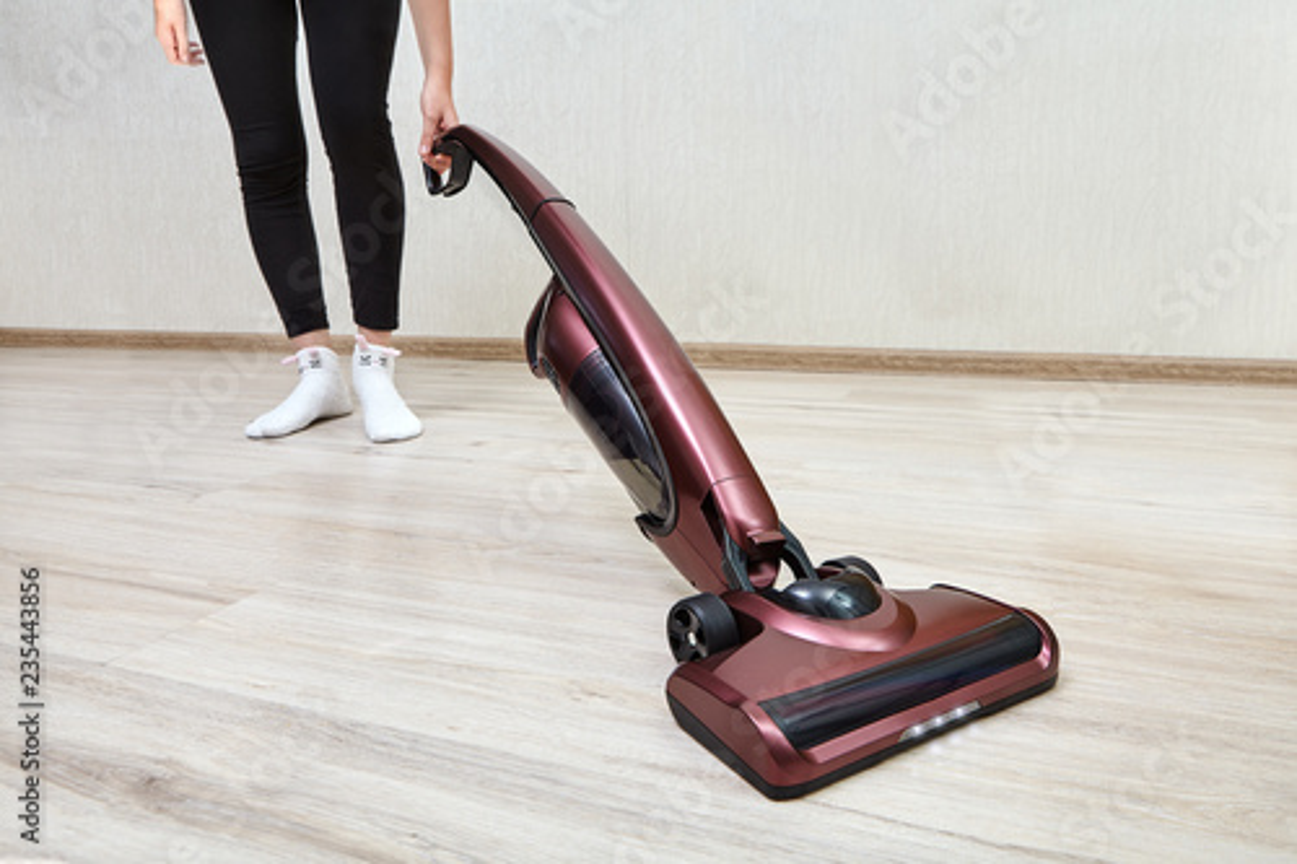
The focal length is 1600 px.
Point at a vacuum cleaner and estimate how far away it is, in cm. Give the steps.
Pixel: (727, 538)
Edge pixels: (437, 149), (909, 745)
Size in the image = sqrt((909 - 437)^2 + (745 - 149)^2) = 760 px
Real size: about 74.8 cm
Distance = focal length * real size / size in the image = 1600 * 74.8 / 760 = 157.5 cm
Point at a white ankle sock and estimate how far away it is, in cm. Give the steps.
Pixel: (307, 395)
Edge pixels: (250, 437), (338, 364)
Size in the image = sqrt((338 - 250)^2 + (437 - 364)^2) = 114 px
Real size: about 19.2 cm
Distance = focal length * real size / size in the image = 1600 * 19.2 / 114 = 269.5 cm
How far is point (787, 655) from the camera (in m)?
1.508
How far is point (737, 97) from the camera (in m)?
3.242
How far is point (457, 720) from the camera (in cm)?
159.3
